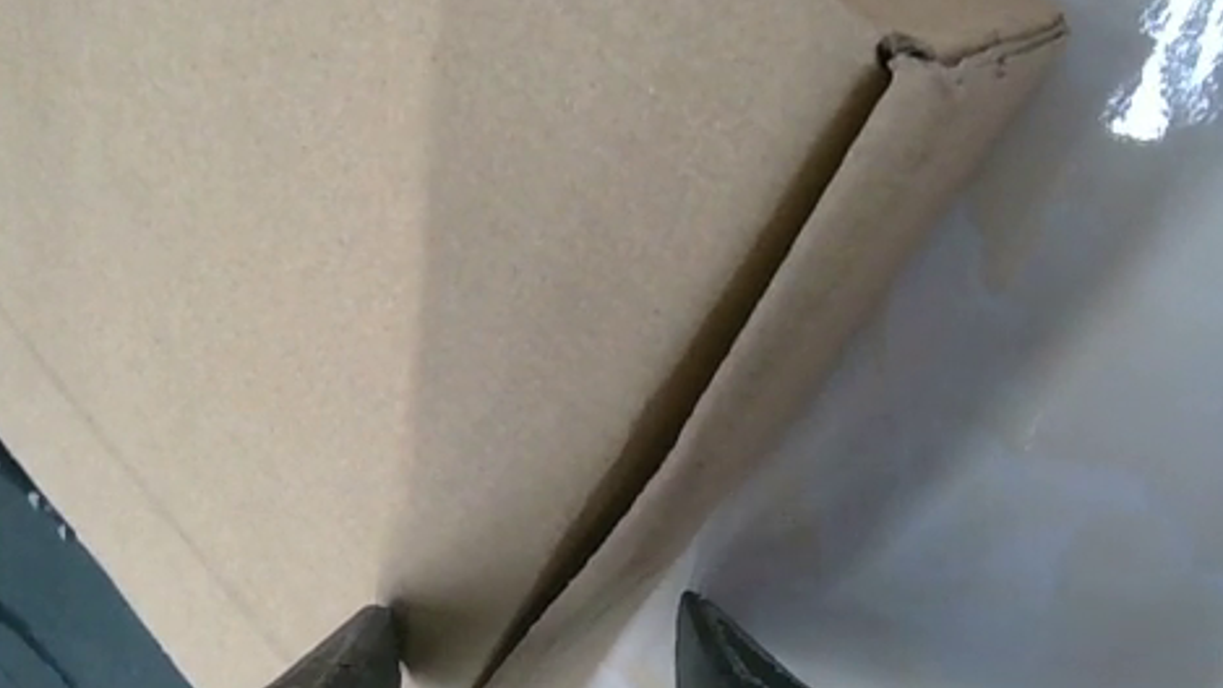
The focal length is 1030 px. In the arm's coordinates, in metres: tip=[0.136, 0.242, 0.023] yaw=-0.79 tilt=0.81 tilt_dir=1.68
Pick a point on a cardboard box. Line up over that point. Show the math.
Cardboard box: at (389, 225)
Going straight down, the gripper lands at: (540, 621)
Gap right in the picture: about -0.007 m
Gap up in the picture: about 0.058 m
Picture right, in the arm's axes = (cos(yaw), sin(yaw)) = (cos(-0.79), sin(-0.79)) = (0.704, -0.710)
Picture up, in the arm's axes = (-sin(yaw), cos(yaw)) = (0.710, 0.704)
Move = gap right * picture right + gap up * picture up = -0.007 * (0.704, -0.710) + 0.058 * (0.710, 0.704) = (0.036, 0.046) m
Target = tip + move = (0.136, 0.242) + (0.036, 0.046) = (0.172, 0.288) m
Distance to move = sqrt(0.036^2 + 0.046^2) = 0.058 m
Lined up already (within 0.02 m)? 0.058 >= 0.02, so no
